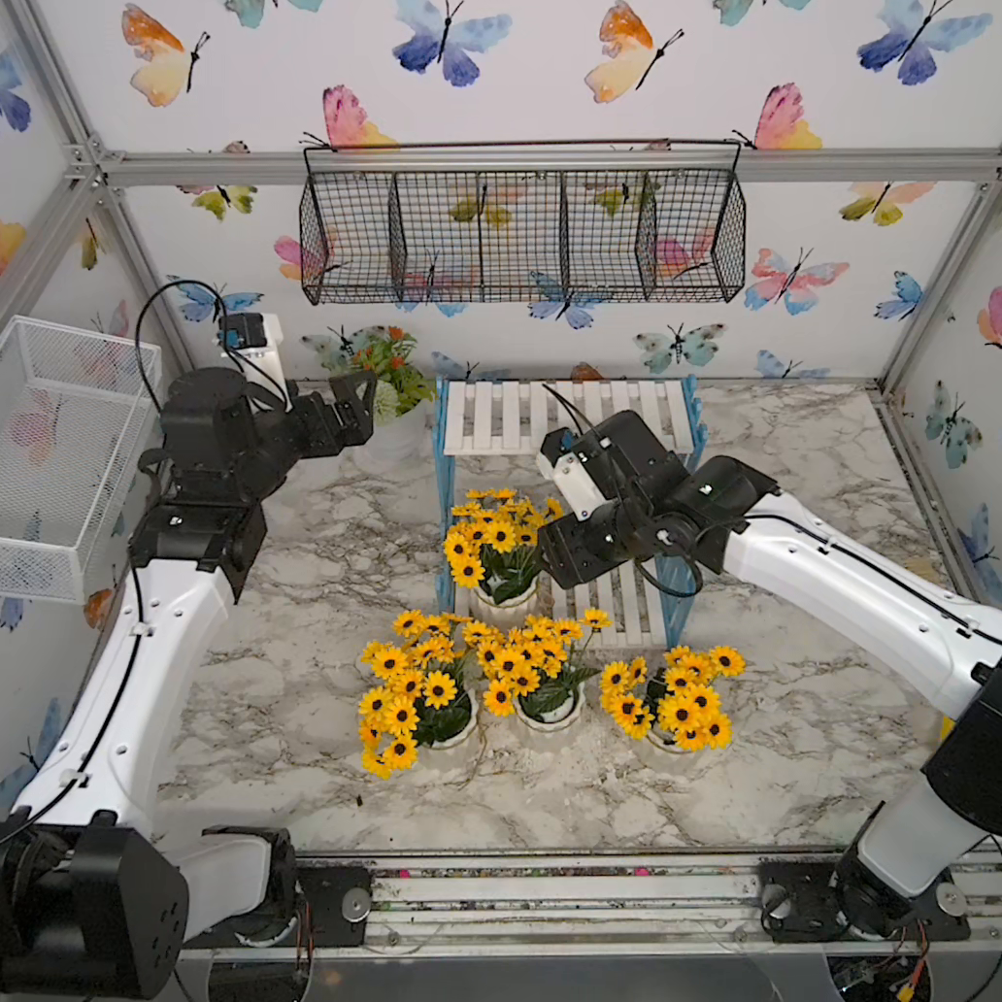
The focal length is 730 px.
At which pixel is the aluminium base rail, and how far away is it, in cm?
(574, 901), 76.3 cm
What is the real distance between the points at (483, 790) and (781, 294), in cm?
83.8
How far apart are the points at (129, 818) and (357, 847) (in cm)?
45.3
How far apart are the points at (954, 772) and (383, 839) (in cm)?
57.9
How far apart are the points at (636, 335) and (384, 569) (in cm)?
56.0
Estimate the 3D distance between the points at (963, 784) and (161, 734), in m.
0.51
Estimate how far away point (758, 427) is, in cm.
118.1
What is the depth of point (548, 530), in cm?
71.7
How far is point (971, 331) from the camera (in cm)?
105.3
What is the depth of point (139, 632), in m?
0.48
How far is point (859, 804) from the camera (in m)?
0.82
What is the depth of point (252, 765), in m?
0.85
